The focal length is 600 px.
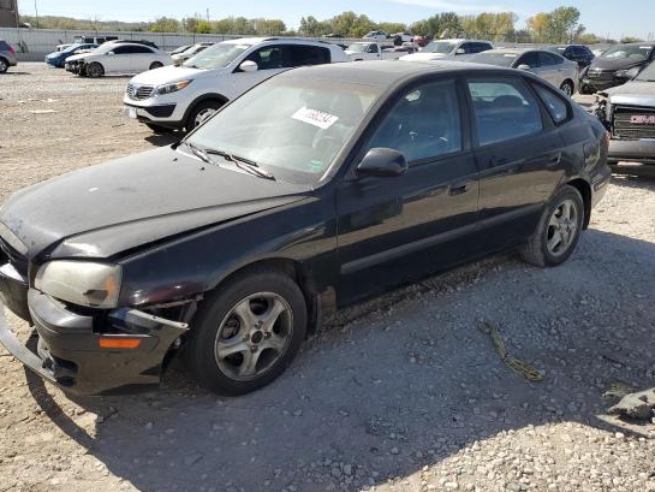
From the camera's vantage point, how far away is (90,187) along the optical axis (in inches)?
137

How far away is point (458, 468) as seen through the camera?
9.24ft

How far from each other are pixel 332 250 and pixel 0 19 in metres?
69.7

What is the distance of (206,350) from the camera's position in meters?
2.96

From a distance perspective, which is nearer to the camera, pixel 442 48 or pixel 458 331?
pixel 458 331

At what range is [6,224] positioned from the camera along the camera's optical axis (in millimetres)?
3252

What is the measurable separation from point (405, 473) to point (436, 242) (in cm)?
164

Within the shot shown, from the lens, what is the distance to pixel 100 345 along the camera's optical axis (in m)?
2.67

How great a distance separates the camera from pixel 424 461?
2856 mm

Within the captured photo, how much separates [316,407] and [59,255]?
150 cm

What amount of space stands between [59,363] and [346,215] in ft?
5.43

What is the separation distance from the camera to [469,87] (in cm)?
426

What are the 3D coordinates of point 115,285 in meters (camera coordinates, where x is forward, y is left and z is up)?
(2.68, 0.95, -0.18)

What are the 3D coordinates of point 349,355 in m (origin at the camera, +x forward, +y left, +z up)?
(3.71, -0.13, -0.67)

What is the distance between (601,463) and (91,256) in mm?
2549

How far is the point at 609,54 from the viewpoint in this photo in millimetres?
18792

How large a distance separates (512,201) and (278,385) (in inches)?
88.8

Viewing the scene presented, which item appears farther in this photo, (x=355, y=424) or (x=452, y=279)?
(x=452, y=279)

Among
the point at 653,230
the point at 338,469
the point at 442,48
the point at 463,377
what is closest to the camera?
the point at 338,469

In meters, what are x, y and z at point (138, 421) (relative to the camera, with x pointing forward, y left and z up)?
(3.06, 0.96, -0.89)

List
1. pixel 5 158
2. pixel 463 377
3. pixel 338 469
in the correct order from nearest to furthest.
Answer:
pixel 338 469, pixel 463 377, pixel 5 158

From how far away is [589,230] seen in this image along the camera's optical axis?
20.1 feet

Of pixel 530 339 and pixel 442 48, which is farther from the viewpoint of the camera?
pixel 442 48
